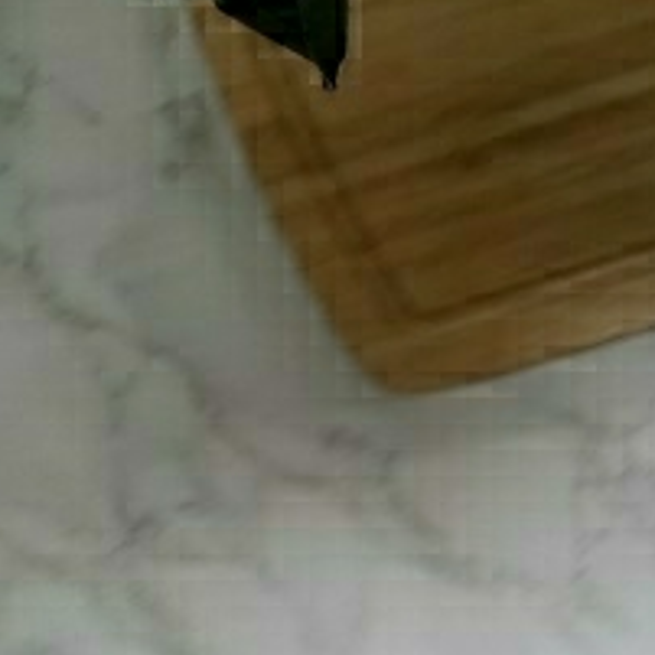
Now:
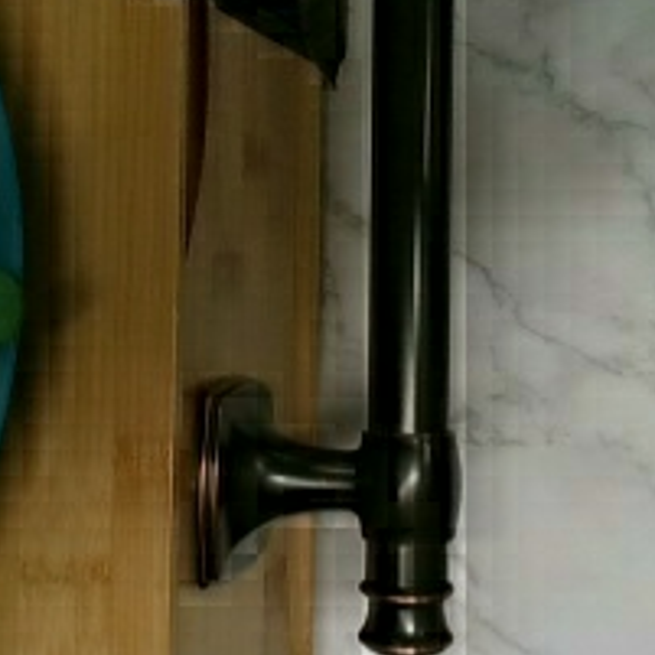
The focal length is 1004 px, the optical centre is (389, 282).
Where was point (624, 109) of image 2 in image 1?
[103, 306]
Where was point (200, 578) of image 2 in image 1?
out of view
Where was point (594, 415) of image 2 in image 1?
[27, 624]
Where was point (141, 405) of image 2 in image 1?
out of view
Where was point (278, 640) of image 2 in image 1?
out of view
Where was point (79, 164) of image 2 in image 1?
out of view
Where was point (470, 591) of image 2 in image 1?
out of view
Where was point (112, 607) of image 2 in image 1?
out of view
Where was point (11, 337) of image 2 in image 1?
out of view
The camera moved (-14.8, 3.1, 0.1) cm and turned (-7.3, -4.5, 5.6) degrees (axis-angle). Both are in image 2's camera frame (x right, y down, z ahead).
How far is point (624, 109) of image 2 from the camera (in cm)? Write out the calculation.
In image 1: (103, 306)
Lens distortion: small
Corrected for the turn = (103, 306) rotated by (7.3, 4.5, -5.6) degrees = (183, 202)
Parallax in x = 183 − 624 = -441 px
Pixels from centre = 183 − 389 = -206 px
Depth = (focal length × move right − pixels from centre × move ahead) ÷ parallax = (1004 × (-14.8) − (-206) × 0.1) ÷ (-441) = (-14859.2 − (-20.6)) ÷ (-441) = -14838.6 ÷ (-441) = 33.6 cm
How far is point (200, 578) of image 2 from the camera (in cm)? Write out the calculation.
In image 1: out of view, so can't triangulate
Depth ≈ 24.4 cm
